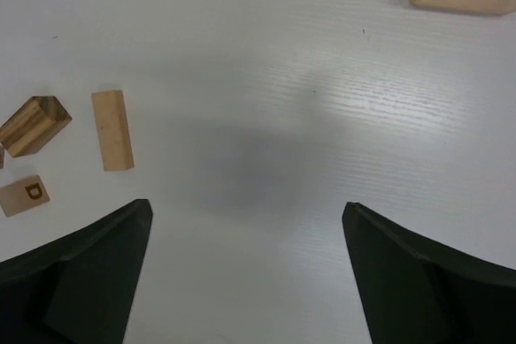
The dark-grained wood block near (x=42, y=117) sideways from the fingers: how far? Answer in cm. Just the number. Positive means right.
-18.5
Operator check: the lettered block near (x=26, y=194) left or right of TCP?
left
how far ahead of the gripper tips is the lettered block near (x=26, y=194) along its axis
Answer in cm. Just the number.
11.9
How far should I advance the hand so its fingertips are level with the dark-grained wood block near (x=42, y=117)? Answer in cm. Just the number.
15.7
